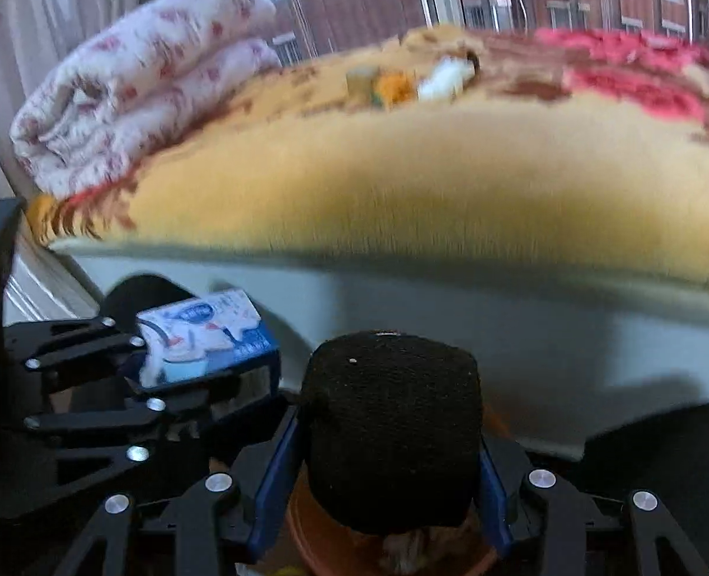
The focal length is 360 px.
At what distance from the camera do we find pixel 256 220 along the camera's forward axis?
26.8 centimetres

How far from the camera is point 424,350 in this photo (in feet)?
0.341

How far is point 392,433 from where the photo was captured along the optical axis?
0.089m

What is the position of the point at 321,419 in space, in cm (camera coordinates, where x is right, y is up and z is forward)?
(-1.0, -3.8, 10.0)

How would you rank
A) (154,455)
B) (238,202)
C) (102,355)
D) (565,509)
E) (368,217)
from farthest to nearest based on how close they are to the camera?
(238,202)
(368,217)
(102,355)
(154,455)
(565,509)

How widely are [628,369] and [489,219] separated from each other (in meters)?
0.199

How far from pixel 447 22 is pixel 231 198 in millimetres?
671

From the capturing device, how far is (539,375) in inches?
12.17

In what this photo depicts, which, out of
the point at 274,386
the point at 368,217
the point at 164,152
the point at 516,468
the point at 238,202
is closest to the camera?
the point at 516,468

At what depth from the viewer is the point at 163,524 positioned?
5.9cm

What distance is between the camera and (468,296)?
0.274 m

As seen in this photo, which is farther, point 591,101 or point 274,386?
point 591,101

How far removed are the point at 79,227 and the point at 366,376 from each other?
57.1 centimetres

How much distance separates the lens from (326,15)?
0.886 metres

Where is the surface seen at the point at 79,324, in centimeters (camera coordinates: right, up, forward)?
(-16.2, -1.6, 16.6)

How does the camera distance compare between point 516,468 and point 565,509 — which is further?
point 516,468

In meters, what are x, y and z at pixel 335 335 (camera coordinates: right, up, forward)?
(-0.022, -0.055, 0.420)

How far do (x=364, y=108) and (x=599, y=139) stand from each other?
0.270 m

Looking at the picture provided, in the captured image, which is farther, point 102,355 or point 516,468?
point 102,355

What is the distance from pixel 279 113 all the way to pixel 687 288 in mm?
505

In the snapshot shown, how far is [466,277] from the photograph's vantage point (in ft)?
0.766

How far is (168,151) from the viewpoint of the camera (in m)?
0.483

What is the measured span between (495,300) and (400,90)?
27.4cm
